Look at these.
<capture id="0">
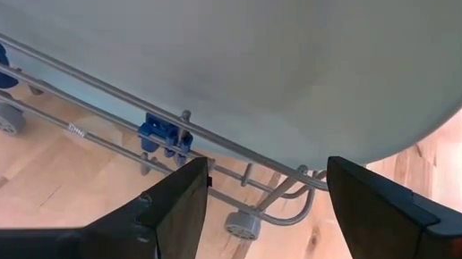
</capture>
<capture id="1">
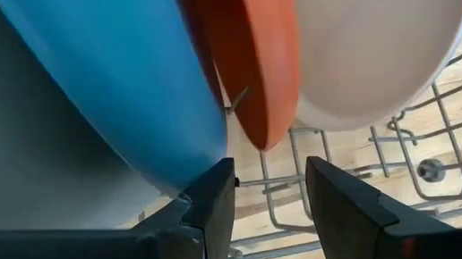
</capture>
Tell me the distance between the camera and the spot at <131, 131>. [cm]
8.2

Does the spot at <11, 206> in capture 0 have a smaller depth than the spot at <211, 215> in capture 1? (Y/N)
N

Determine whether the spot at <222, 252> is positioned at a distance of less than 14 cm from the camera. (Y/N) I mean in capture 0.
N

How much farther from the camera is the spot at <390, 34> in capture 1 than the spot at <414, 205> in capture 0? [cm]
12.8

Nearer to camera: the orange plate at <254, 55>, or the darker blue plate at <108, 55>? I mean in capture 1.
darker blue plate

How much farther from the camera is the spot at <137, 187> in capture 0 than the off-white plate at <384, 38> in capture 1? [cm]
3.2

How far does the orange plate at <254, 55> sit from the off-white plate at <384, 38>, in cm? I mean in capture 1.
13.8

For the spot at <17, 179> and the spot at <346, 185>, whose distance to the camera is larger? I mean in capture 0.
spot at <17, 179>

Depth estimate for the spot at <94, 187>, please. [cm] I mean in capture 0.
22.3

